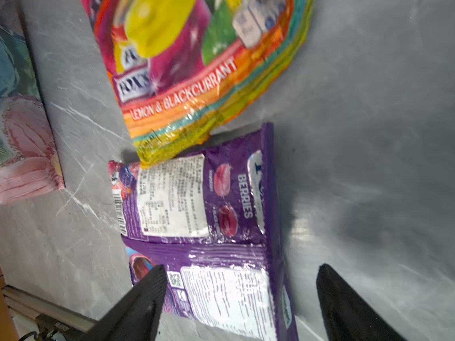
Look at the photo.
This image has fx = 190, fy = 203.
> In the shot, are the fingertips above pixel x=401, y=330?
Yes.
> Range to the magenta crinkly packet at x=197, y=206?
11.8 centimeters.
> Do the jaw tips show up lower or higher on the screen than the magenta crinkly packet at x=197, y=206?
Lower.
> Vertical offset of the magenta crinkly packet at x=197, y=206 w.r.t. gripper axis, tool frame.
1.4 centimeters up.
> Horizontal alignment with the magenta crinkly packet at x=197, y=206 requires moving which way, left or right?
Left.
